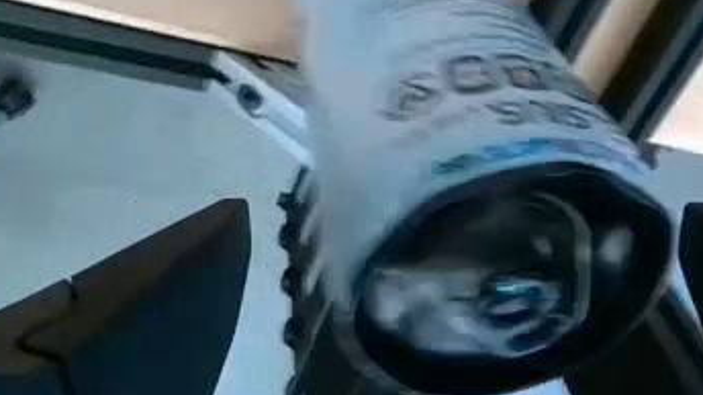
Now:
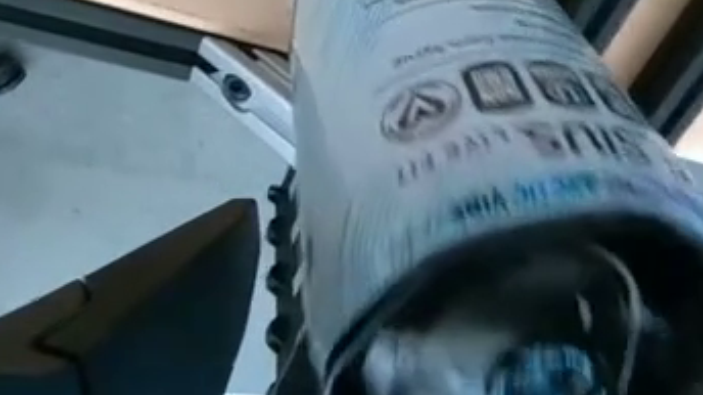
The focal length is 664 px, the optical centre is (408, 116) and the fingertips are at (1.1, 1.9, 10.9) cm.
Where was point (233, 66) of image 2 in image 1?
[246, 76]
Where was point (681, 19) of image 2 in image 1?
[651, 19]
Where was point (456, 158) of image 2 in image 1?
[438, 130]
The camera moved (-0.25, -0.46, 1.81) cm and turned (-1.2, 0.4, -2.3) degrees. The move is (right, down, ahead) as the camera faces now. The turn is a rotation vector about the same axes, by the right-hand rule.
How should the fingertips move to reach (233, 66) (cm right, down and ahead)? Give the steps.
Same point in image 1: (246, 76)
Lens distortion: small, but there's too little parallax to triangulate reliably
Estimated depth ≈ 19.4 cm
Right of the camera = (x - centre x) * depth / focal length = (233 - 408) * 19.4 / 664 = -5.1 cm
Down from the camera = (y - centre y) * depth / focal length = (66 - 116) * 19.4 / 664 = -1.5 cm
Offset = (right, down, depth) - fingertips = (-5.1, -1.5, 19.4) - (1.1, 1.9, 10.9) = (-6.2, -3.4, 8.5) cm
If I closed now, would that point be between the fingertips? no
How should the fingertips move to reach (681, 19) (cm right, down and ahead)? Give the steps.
Same point in image 1: (651, 19)
Lens distortion: small
Without the rotation = (651, 19) rotated by (1.2, -0.4, 2.3) degrees = (650, 15)
Parallax in x = 650 - 681 = -31 px
Pixels from centre = 650 - 408 = 242 px
Depth = (focal length * move right - pixels from centre * move ahead) / parallax = (664 * (-0.25) - 242 * 1.81) / (-31) = (-166 - 438.02) / (-31) = -604.02 / (-31) = 19.5 cm
Right of the camera = (x - centre x) * depth / focal length = (681 - 408) * 19.5 / 664 = 8.0 cm
Down from the camera = (y - centre y) * depth / focal length = (19 - 116) * 19.5 / 664 = -2.8 cm
Offset = (right, down, depth) - fingertips = (8.0, -2.8, 19.5) - (1.1, 1.9, 10.9) = (6.9, -4.7, 8.6) cm
If I closed now, would that point be between the fingertips? no
